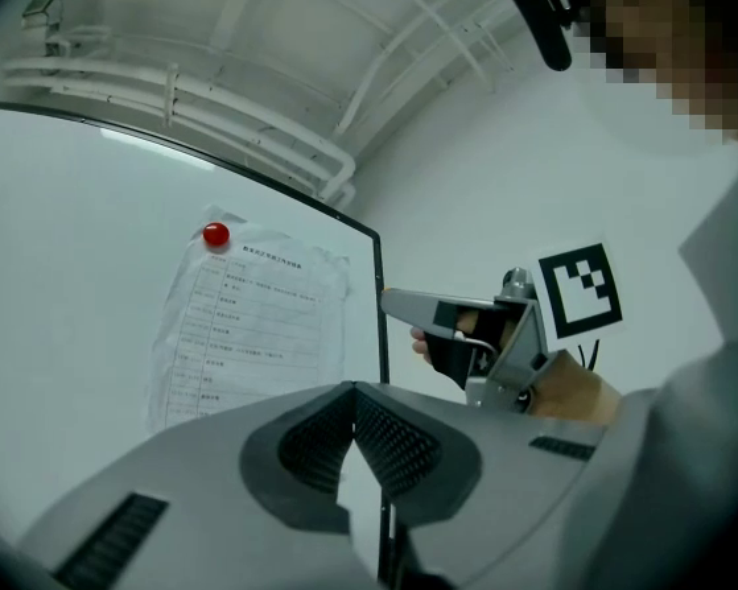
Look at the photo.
The distance between the lens and the point at (x=269, y=298) is 0.211 m.
The distance separating the point at (x=421, y=438) and the point at (x=269, y=298) is roughly 0.204 m.
The point at (x=446, y=366) sits 0.198 m from the camera.
